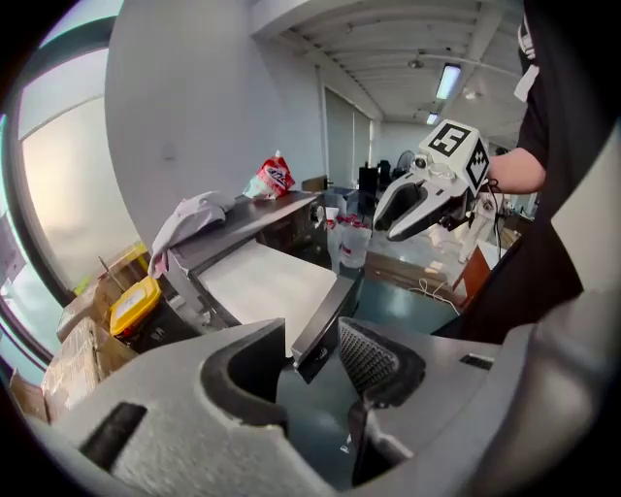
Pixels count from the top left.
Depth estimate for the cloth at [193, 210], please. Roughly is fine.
around 0.4 m
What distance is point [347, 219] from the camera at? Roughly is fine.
around 1.5 m
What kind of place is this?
An indoor workspace
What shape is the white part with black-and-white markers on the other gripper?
Like a cube
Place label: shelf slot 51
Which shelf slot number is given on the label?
Slot 51
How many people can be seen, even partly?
One person is partly in view.
